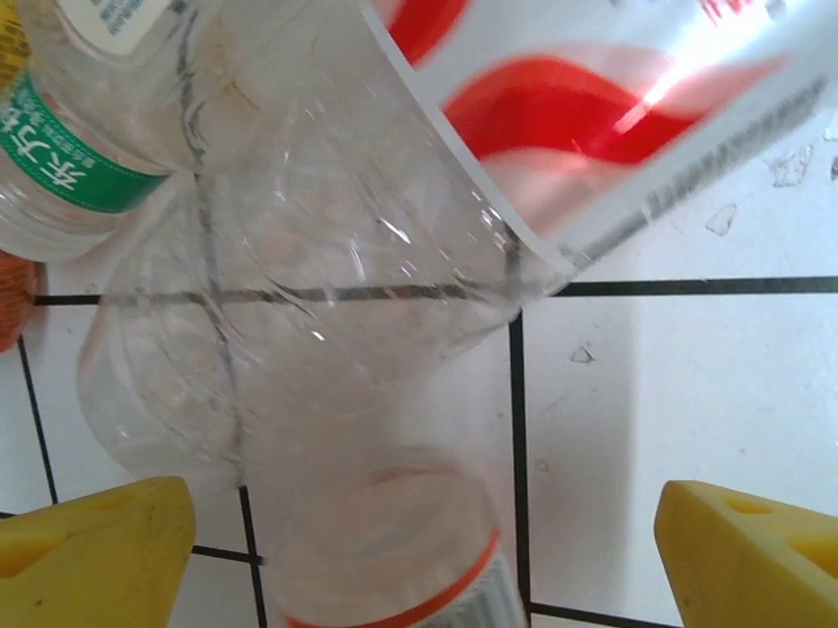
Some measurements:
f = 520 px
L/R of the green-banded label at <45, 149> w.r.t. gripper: left
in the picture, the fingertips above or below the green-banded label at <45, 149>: below
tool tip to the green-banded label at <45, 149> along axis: 6.0 cm
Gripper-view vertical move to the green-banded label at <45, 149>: up
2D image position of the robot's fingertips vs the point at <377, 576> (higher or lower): higher
